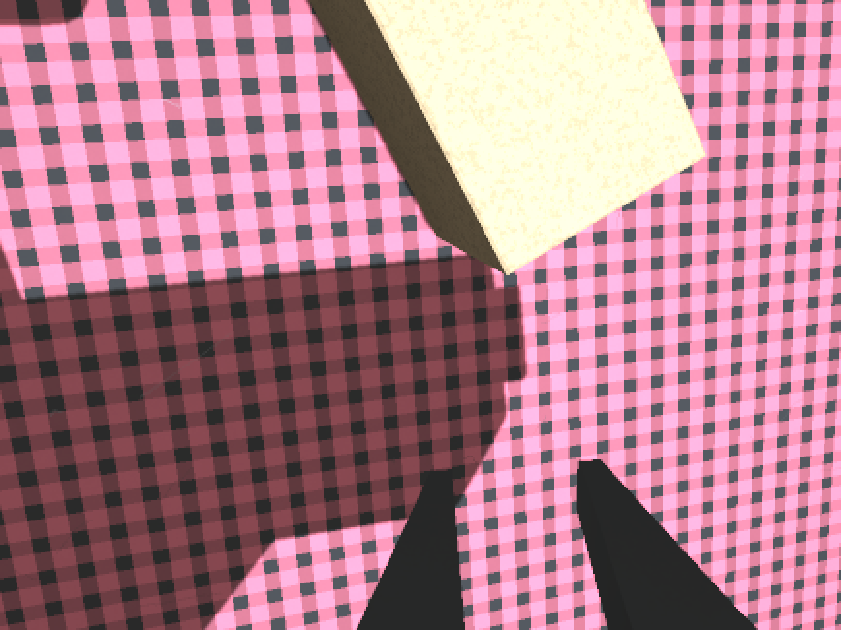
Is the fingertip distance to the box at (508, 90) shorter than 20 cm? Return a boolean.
true
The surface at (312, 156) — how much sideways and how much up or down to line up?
For a straight-on approach to the surface at (312, 156), shift the end effector 4.3 cm to the left and 0.6 cm up.
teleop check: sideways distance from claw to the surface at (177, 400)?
The TCP must translate sideways to align with the surface at (177, 400), by 8.6 cm to the left.
